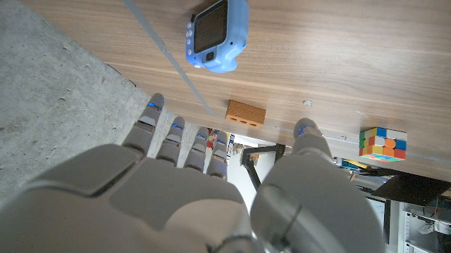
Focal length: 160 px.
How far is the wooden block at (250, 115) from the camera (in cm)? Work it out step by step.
Actual size ≈ 9.6 cm
Endpoints: (228, 109), (264, 120)
Size in pixels = √((264 - 228)² + (120 - 109)²) = 38 px
Depth = focal length × actual size / size in pixels = 160 × 9.6 / 38 = 40.4 cm
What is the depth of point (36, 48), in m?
0.282
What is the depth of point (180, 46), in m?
0.254
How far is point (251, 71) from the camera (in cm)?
26.6
